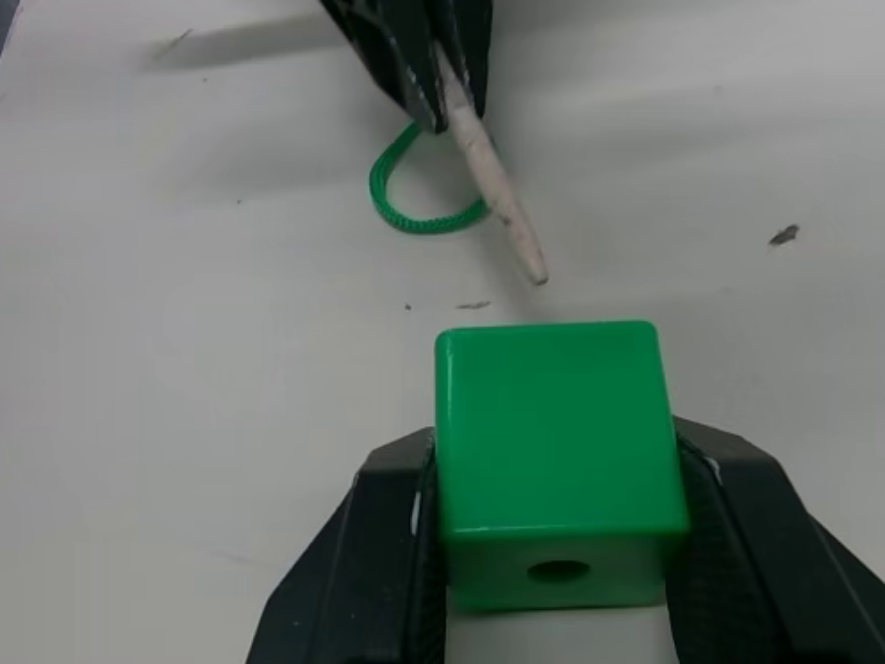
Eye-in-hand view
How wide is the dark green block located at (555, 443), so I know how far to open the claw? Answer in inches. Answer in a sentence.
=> The dark green block located at (555, 443) measures 1.0 inches across.
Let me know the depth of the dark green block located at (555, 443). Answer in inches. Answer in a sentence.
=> The range from the camera to the dark green block located at (555, 443) is 3.1 inches.
